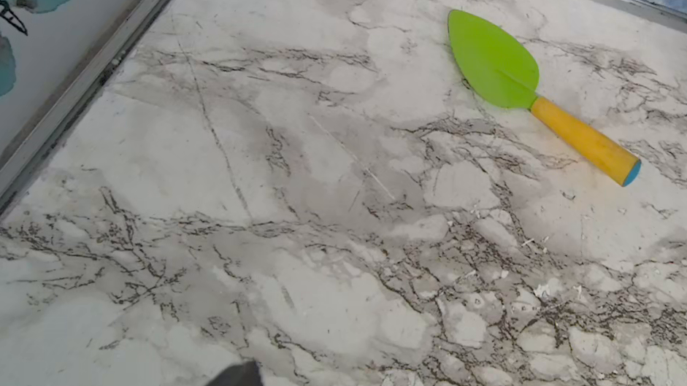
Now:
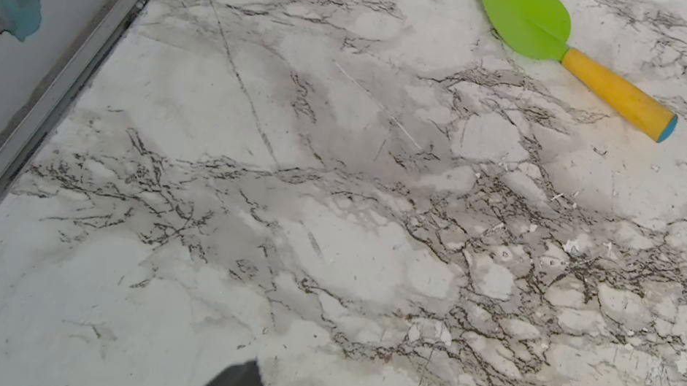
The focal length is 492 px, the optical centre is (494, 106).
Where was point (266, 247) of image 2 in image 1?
[239, 303]
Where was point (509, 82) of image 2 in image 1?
[480, 130]
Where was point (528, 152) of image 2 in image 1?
[499, 199]
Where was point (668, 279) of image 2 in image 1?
[636, 320]
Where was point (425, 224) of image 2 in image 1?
[399, 274]
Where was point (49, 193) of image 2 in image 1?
[18, 255]
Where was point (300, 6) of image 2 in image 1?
[276, 62]
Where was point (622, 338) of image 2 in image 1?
[593, 382]
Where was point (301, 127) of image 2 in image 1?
[275, 180]
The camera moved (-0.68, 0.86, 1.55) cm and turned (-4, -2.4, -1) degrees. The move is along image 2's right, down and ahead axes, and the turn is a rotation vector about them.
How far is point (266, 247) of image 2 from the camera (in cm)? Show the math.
Match in image 1: (239, 303)
Lens distortion: small, but non-square pixels can throw off triangulation
Depth by eye ≈ 30.3 cm
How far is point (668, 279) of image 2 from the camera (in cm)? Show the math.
Match in image 1: (636, 320)
Lens distortion: small, but non-square pixels can throw off triangulation
Depth by eye ≈ 35.4 cm
